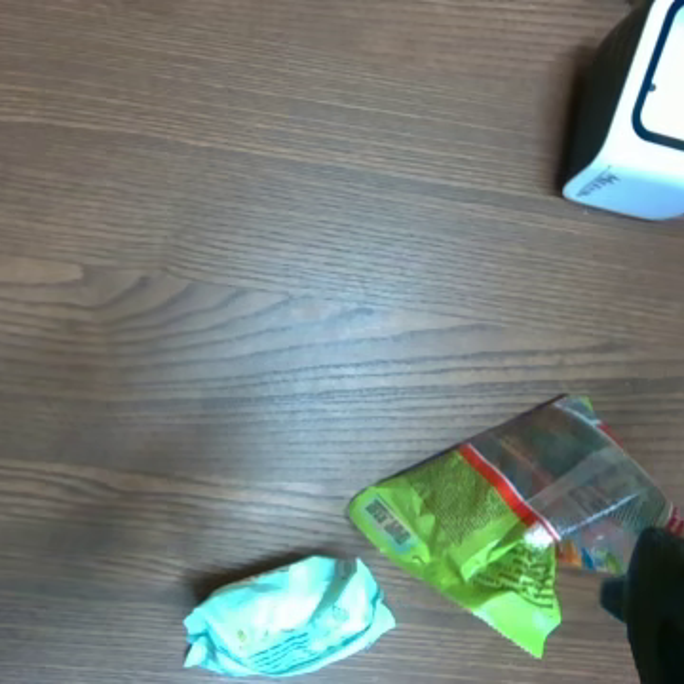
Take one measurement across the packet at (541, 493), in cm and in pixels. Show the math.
Actual size: about 15.6 cm
Edges: (435, 588), (608, 434)
Apparent size = sqrt((608 - 435)^2 + (588 - 434)^2) = 232 px
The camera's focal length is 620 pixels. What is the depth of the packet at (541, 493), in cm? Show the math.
Distance = focal length * actual size / apparent size = 620 * 15.6 / 232 = 41.7 cm
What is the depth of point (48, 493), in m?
0.376
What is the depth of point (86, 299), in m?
0.386
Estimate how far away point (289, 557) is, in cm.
39.3
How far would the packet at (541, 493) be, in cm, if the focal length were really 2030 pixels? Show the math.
Distance = focal length * actual size / apparent size = 2030 * 15.6 / 232 = 136.5 cm
